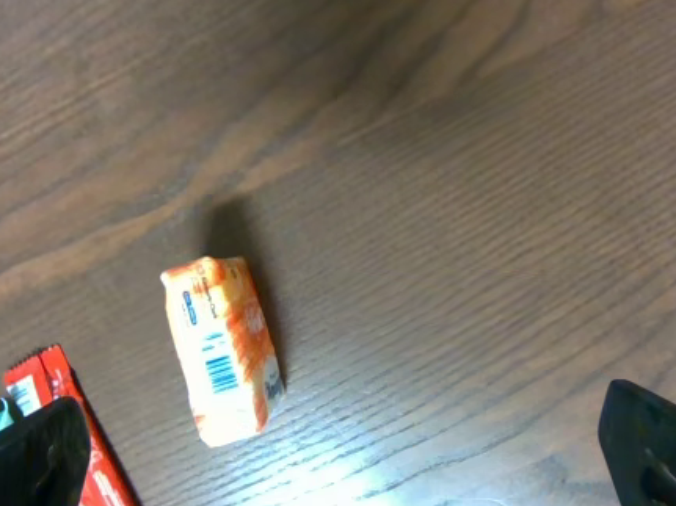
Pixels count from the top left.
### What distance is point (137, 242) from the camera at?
26.1 centimeters

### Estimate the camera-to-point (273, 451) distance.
25.5 centimeters

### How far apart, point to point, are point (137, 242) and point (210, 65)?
9.9 centimeters

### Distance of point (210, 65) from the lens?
25.9 centimeters

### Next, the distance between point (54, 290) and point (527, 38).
27.3 centimeters

